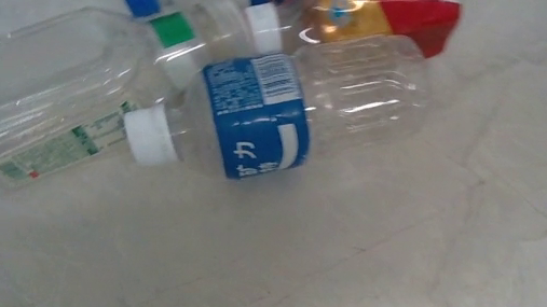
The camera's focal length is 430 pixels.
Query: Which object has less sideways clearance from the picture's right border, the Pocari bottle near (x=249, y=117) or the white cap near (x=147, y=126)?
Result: the Pocari bottle
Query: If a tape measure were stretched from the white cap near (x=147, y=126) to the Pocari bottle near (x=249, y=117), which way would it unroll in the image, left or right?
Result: right
